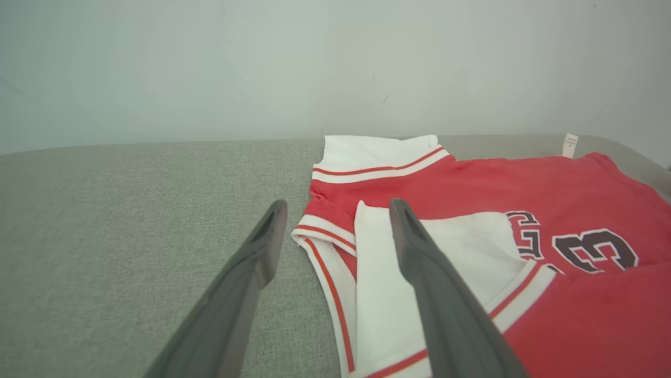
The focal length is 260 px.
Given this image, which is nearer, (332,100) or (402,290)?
(402,290)

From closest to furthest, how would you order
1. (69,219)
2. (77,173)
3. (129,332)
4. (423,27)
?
(129,332), (69,219), (77,173), (423,27)

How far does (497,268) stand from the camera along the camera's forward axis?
0.196 meters

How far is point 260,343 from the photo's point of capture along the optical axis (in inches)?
5.68

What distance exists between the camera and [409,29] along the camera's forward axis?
1.334 ft

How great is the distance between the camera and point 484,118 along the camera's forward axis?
554 millimetres

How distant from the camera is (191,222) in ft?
0.664

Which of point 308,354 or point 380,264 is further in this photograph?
point 380,264

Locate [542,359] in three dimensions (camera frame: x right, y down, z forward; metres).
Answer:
(0.121, 0.093, 0.141)

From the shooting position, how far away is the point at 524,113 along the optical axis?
0.566 m

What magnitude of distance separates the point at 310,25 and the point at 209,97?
0.197 meters

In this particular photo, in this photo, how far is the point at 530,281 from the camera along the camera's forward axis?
185 millimetres

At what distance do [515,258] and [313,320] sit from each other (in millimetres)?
168

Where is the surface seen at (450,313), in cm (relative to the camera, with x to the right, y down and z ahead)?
(2.9, 2.9, 6.4)

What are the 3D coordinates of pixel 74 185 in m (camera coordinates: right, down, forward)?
(-0.246, -0.014, 0.229)

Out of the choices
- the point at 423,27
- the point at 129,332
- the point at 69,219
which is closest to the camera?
the point at 129,332

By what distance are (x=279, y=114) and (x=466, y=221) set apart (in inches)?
14.25

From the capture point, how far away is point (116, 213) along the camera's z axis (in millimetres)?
205

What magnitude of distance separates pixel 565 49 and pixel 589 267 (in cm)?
51.1

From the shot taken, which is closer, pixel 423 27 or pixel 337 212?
pixel 337 212

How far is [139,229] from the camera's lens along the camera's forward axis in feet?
0.637

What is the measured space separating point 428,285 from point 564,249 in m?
0.227

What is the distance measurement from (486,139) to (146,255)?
1.501 feet
